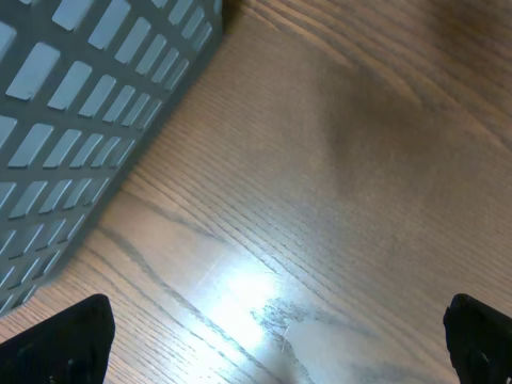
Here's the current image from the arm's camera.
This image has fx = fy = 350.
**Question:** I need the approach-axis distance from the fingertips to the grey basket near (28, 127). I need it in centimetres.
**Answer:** around 8.8 centimetres

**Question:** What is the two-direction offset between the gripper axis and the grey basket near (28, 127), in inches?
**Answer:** left 4.6 inches and up 1.1 inches

